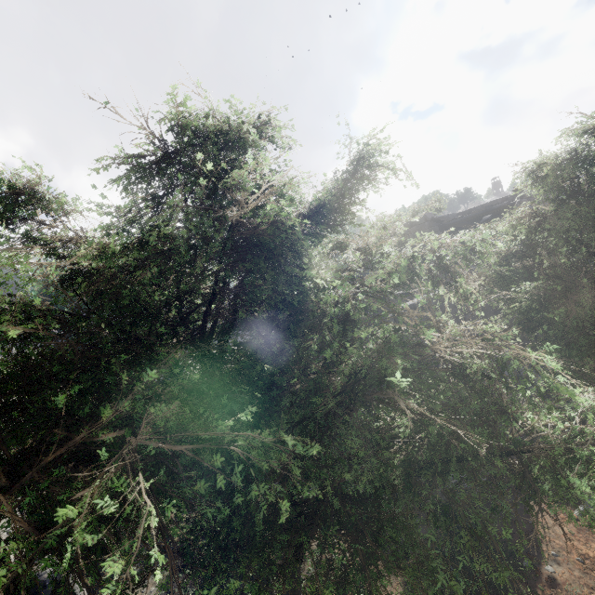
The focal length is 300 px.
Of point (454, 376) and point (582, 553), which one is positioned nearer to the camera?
point (454, 376)

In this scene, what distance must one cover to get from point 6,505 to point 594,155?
9084mm

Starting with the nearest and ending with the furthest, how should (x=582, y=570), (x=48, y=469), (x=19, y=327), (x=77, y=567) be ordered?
(x=77, y=567)
(x=48, y=469)
(x=19, y=327)
(x=582, y=570)

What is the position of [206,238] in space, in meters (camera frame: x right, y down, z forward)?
(-0.83, -0.54, 2.71)

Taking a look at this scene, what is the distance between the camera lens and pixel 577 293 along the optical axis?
520 centimetres

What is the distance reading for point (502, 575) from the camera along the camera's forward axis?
2.42 meters

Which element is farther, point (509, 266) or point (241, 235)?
point (509, 266)

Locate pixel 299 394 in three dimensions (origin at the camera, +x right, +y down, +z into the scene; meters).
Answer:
(0.02, 0.92, 2.81)

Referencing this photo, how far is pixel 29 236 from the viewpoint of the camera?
455cm

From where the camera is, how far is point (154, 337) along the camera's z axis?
11.8ft

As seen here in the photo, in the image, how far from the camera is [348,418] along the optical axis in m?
2.26

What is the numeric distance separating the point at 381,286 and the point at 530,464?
250cm

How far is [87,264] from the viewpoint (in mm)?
3654

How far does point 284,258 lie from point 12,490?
271cm

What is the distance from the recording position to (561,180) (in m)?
6.66

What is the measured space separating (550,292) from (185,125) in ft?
23.2

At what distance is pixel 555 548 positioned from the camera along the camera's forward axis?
20.5ft

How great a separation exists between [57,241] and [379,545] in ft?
19.4

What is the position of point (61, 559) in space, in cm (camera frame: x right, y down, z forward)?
(-97, 107, 122)

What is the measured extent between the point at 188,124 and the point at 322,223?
2258mm

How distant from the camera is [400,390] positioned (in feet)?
7.00

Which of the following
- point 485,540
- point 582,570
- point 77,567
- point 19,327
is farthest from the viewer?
point 582,570

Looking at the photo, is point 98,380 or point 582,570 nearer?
point 98,380
